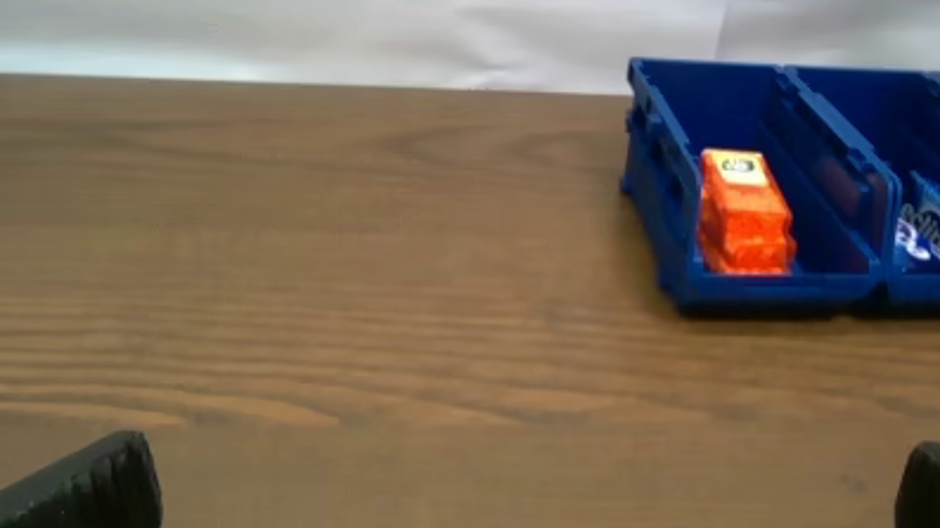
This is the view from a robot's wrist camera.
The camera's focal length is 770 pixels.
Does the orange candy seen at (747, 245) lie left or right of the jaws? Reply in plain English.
Right, I think.
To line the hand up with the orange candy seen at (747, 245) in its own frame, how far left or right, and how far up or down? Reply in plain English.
Move the gripper 10.6 centimeters right and 12.7 centimeters down.
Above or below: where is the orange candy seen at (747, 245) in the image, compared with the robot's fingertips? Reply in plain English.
In the image, the orange candy seen at (747, 245) is above the robot's fingertips.
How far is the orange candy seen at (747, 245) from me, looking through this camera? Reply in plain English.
40.6 centimeters, roughly.
